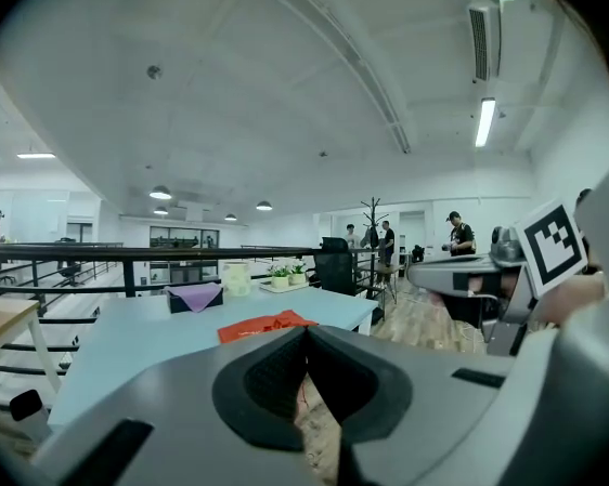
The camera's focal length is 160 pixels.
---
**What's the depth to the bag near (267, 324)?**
Its depth is about 0.52 m.

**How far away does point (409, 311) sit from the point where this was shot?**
Around 2.33 m.

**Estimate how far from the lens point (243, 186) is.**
Estimated at 5.38 m.

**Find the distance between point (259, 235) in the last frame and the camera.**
I'd estimate 6.02 m.

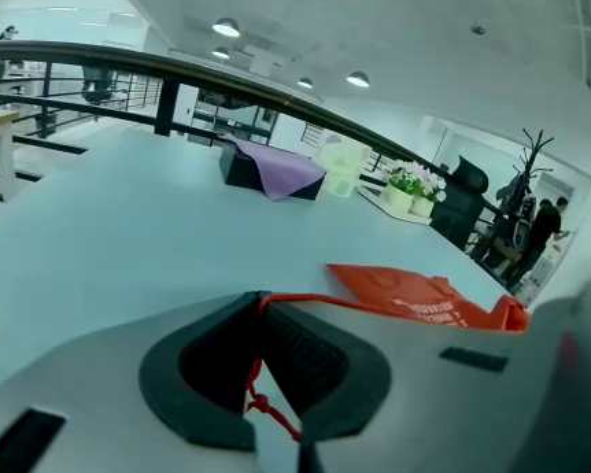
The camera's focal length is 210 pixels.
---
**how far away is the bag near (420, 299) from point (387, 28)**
Approximately 4.77 m.

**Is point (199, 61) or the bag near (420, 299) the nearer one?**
Pretty sure it's the bag near (420, 299).

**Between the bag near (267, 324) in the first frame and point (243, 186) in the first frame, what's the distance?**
Roughly 5.73 m in a straight line.

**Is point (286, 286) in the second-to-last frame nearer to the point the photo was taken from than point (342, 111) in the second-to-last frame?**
Yes.

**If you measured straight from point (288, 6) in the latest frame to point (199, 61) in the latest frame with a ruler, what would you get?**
I get 3.47 m.

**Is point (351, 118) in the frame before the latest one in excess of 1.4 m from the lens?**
Yes.

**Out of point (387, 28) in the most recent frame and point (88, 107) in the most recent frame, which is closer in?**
It looks like point (88, 107) in the most recent frame is nearer.

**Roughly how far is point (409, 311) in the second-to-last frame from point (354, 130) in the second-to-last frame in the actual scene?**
Close to 3.65 m.

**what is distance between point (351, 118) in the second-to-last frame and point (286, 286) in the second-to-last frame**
Looks like 3.30 m.

